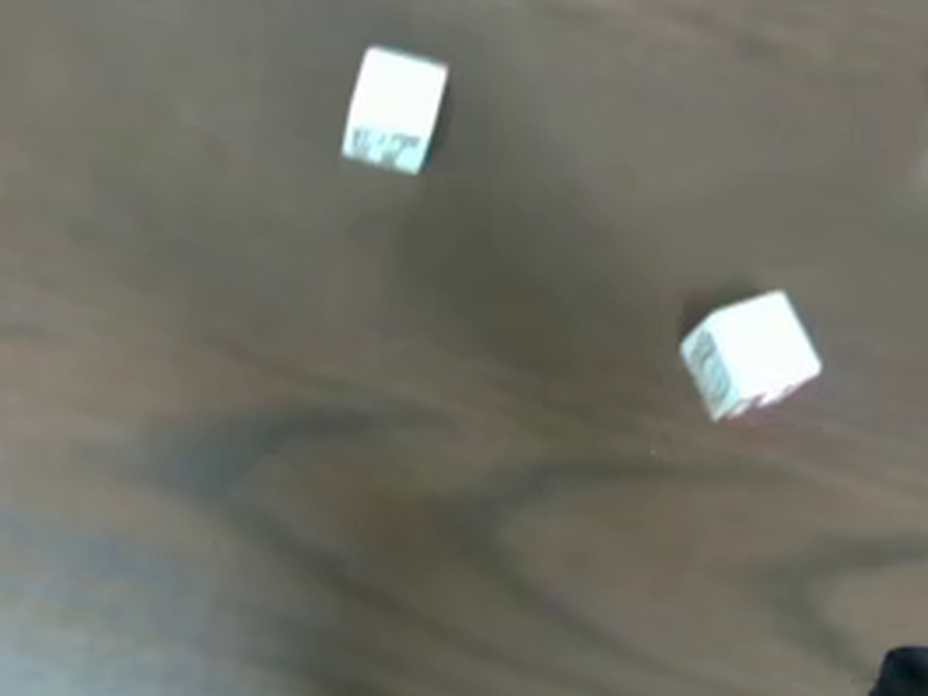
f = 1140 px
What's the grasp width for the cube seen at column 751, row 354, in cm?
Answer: 4.1 cm
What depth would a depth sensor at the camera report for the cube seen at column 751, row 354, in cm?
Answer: 38.4 cm
